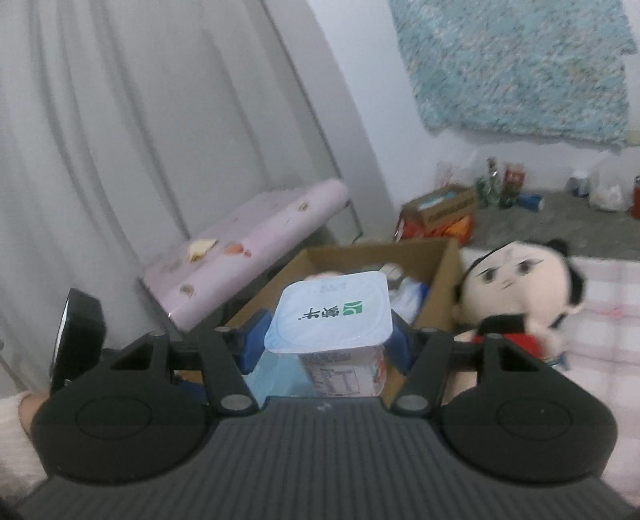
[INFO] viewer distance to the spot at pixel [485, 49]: 114.0 cm
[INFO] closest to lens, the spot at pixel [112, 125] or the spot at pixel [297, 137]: the spot at pixel [112, 125]
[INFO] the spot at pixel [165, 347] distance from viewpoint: 7.7 cm
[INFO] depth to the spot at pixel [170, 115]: 114.8 cm
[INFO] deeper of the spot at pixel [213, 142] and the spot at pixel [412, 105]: the spot at pixel [412, 105]
